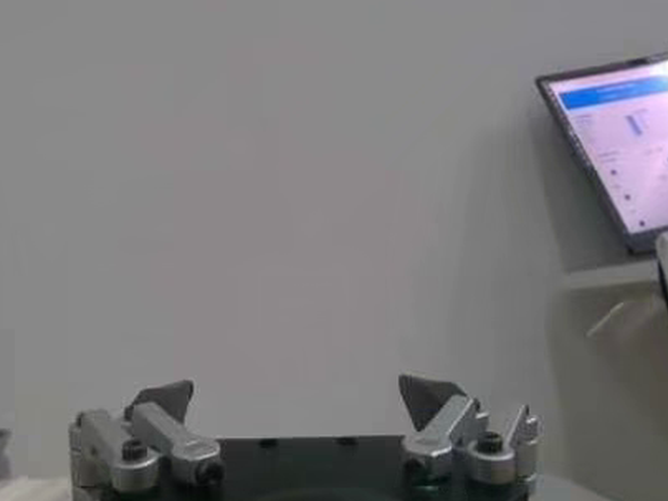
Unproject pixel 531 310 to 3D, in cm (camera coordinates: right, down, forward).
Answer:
(22.9, 7.0, 65.8)

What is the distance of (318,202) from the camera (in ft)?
2.066

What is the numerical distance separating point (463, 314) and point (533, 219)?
143 millimetres

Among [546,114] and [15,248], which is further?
[546,114]

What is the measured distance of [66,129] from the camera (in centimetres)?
59.1

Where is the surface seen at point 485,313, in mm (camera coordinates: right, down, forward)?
(174, 74, 649)

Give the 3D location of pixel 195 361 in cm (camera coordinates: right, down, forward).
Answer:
(-15.4, 12.3, 59.1)

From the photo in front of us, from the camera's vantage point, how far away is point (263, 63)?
0.634 m

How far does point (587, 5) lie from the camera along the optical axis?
28.54 inches

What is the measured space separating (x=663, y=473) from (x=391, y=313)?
0.368 meters

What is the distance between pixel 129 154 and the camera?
0.601 metres

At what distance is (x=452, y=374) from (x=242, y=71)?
1.389 feet

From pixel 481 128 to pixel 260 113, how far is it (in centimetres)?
26.5

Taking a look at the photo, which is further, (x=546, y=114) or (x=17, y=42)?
(x=546, y=114)

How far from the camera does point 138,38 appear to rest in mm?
611

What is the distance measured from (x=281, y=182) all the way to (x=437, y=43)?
256 mm

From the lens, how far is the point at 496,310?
2.138ft

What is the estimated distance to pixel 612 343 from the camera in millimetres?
663

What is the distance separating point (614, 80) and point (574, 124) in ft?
0.290

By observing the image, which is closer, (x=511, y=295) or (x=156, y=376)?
(x=156, y=376)

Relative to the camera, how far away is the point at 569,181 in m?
0.685
